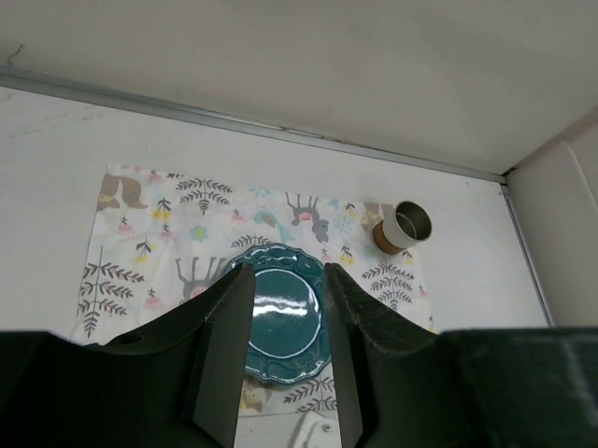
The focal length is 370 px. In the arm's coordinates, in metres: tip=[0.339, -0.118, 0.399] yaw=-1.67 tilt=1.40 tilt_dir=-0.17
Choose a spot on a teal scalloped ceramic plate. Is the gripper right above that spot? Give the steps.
Teal scalloped ceramic plate: pixel (290, 349)
Going straight down, the gripper lands at: (185, 376)
Error right in the image ~ 0.140 m
Error up in the image ~ 0.042 m
Image right, in the arm's axes = (cos(yaw), sin(yaw)) = (cos(-1.67), sin(-1.67)) = (-0.099, -0.995)
Image up, in the arm's axes = (-sin(yaw), cos(yaw)) = (0.995, -0.099)
Move = error right * image right + error up * image up = 0.140 * (-0.099, -0.995) + 0.042 * (0.995, -0.099) = (0.028, -0.143) m
Goal = tip + move = (0.339, -0.118) + (0.028, -0.143) = (0.367, -0.261) m
Length of the move = sqrt(0.028**2 + (-0.143)**2) = 0.146 m
Lined up (within 0.02 m)? 0.146 >= 0.02, so no
